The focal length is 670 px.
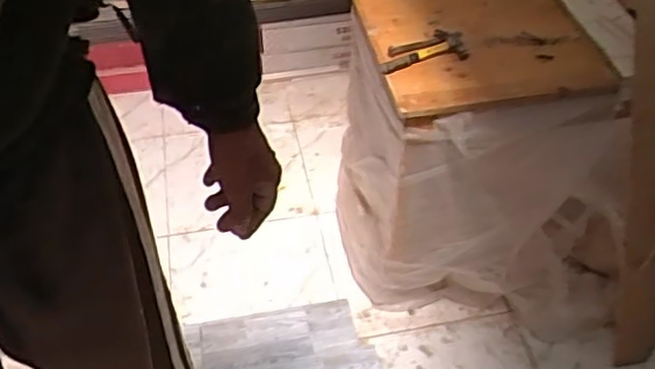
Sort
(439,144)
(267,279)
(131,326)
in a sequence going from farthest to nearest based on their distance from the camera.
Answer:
1. (267,279)
2. (439,144)
3. (131,326)

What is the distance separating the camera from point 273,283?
6.787 ft

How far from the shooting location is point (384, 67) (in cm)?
160.4

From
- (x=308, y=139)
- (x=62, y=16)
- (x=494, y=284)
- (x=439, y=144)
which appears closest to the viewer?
(x=62, y=16)

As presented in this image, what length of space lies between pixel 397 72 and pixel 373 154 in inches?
13.42

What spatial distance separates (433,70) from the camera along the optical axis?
1.556 m

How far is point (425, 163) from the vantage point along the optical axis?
162.6 centimetres

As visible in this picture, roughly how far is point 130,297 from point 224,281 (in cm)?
149.1

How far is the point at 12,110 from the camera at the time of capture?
16.50 inches

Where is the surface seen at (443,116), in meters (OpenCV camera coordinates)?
(0.261, -0.153, 1.516)

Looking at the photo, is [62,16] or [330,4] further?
[330,4]

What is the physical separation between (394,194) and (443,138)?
0.209 metres

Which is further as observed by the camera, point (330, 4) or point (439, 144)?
point (330, 4)

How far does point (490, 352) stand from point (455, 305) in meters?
0.168

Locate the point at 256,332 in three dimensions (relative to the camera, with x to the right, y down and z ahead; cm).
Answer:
(-18.7, 38.8, 176.1)

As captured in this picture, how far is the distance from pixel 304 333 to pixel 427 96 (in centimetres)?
70.1

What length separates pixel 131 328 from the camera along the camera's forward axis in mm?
641

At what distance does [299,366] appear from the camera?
1.465 meters

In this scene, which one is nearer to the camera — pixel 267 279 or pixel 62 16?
pixel 62 16

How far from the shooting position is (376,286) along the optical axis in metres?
1.969

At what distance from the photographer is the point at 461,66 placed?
1.580m

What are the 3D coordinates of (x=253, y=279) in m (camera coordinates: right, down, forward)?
(-0.230, 0.295, 2.094)

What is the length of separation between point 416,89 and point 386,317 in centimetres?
70.6
